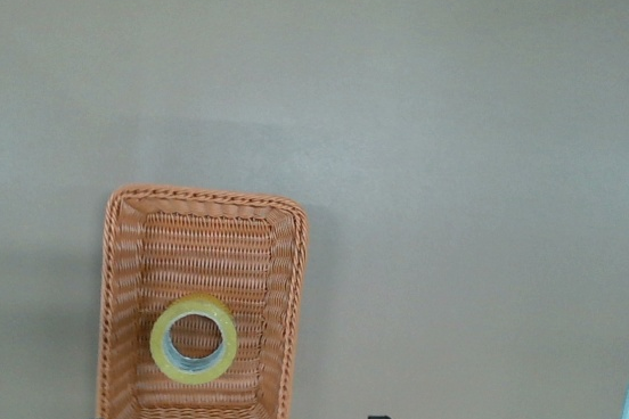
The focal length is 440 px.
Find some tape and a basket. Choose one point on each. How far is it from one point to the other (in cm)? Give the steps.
Tape: at (187, 370), depth ≈ 57.5 cm
Basket: at (177, 240), depth ≈ 58.7 cm
Offset across the image ≈ 17.1 cm
Depth offset = 58.7 − 57.5 = 1.2 cm
Straight-line distance = √(offset across the image² + depth offset²) = √(17.1² + 1.2²) = 17.1 cm
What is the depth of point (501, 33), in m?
0.578
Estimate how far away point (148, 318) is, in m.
0.601
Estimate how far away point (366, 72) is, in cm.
57.4
